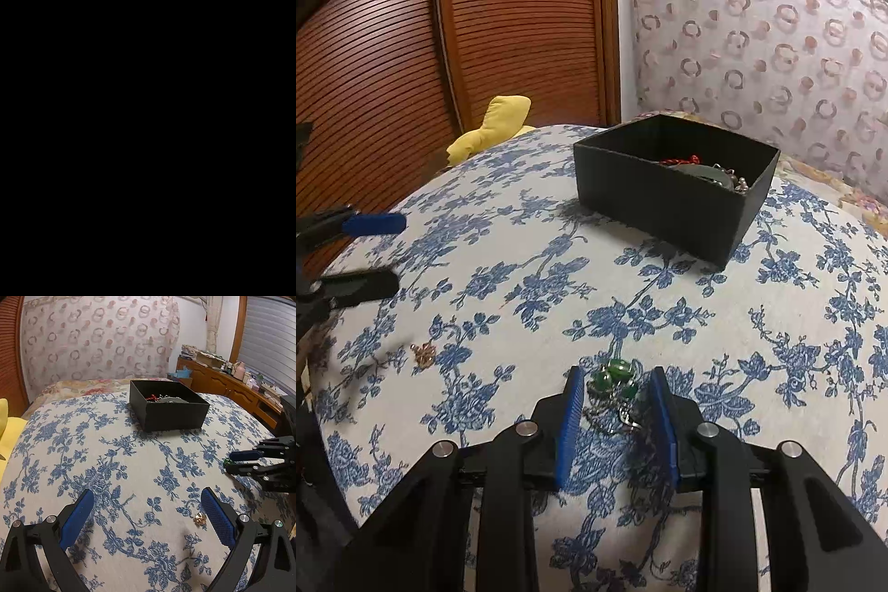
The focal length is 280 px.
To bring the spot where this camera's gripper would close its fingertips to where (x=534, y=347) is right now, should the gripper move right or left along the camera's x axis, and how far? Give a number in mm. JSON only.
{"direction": "left", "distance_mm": 44}

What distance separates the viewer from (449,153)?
1.624ft

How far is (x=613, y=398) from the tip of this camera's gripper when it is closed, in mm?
7

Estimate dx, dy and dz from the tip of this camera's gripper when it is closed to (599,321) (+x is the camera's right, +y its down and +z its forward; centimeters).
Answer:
(-0.8, -2.7, 2.6)

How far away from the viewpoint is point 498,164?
325mm

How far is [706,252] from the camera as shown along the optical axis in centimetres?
17.0

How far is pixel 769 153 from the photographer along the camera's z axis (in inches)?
7.33

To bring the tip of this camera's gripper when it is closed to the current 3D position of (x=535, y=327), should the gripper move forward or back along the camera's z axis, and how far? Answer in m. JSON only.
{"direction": "forward", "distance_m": 0.028}

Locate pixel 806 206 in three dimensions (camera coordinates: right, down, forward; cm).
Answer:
(22.1, -9.7, 21.9)

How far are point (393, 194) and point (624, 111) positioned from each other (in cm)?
192.7

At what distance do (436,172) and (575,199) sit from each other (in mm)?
478

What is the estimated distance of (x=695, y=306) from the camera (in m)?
0.153

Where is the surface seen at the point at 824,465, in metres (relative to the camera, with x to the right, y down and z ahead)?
(0.112, 0.083, 0.082)

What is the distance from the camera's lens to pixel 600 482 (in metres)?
0.099

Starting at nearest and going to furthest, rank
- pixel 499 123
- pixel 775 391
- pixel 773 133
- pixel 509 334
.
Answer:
pixel 775 391 < pixel 509 334 < pixel 499 123 < pixel 773 133

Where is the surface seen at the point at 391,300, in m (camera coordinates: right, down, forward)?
(-0.163, 0.002, 0.185)

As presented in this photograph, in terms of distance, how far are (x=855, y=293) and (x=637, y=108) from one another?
7.739 feet

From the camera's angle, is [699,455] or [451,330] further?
[451,330]

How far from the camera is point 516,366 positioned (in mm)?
140

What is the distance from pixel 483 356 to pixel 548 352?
0.124 ft

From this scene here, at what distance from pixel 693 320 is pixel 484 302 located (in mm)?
127

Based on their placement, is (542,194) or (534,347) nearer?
(534,347)

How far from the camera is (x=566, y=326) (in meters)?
0.153

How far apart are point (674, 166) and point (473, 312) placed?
19.4cm

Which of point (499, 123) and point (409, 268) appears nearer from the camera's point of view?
point (409, 268)

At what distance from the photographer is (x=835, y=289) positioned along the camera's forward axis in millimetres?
148

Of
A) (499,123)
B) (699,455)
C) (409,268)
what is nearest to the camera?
(699,455)
